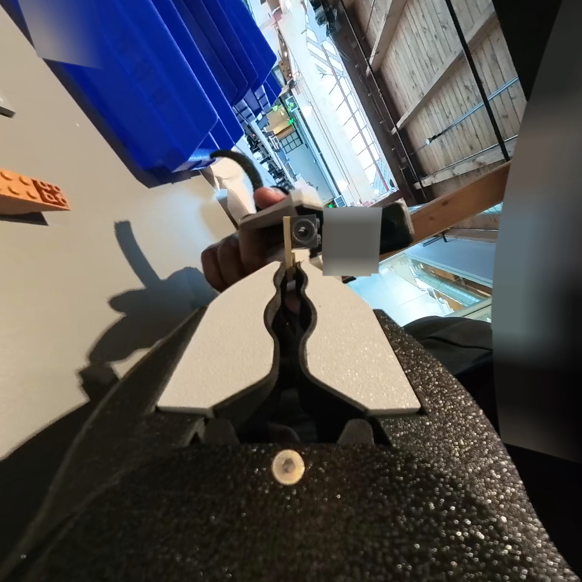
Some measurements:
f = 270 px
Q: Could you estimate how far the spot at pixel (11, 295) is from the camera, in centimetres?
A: 12.7 centimetres
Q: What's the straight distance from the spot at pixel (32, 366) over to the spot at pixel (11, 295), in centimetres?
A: 3.6 centimetres
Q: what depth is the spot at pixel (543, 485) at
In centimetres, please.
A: 16.6 centimetres
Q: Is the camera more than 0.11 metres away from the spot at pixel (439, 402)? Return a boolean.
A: False
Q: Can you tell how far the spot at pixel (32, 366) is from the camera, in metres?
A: 0.122 metres
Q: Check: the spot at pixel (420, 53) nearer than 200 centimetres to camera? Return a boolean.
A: False
